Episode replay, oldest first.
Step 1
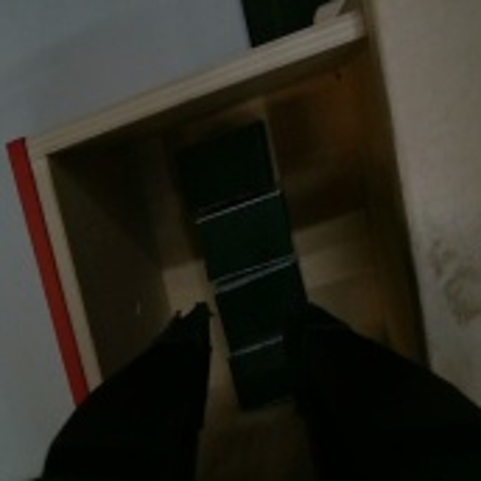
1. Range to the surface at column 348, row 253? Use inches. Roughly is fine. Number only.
8
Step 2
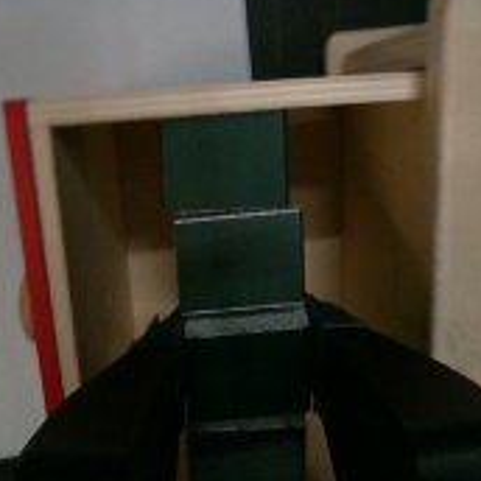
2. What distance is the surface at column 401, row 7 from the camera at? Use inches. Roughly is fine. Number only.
9
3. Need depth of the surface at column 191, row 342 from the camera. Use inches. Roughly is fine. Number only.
5
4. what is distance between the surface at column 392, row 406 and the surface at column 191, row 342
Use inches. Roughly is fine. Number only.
2
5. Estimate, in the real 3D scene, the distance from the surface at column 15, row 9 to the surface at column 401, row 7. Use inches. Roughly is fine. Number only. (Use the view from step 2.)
8
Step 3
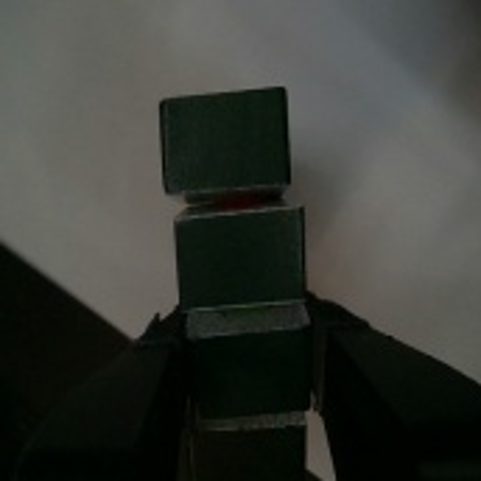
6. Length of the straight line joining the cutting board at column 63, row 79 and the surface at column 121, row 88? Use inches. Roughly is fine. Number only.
1
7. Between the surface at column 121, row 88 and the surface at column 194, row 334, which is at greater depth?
surface at column 121, row 88
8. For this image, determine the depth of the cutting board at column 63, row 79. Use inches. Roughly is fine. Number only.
7
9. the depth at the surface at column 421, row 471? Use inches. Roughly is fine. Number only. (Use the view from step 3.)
3
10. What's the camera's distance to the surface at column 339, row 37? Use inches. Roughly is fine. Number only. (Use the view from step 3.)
7
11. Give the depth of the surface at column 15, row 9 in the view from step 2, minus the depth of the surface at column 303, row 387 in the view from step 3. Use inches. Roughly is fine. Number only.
4
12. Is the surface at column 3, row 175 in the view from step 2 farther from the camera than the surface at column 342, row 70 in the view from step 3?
Yes
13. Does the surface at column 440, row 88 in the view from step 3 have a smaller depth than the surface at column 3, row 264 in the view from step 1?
Yes
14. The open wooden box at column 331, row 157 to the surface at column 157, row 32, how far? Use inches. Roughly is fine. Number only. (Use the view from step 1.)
3
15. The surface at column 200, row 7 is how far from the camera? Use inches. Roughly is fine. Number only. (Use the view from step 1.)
8
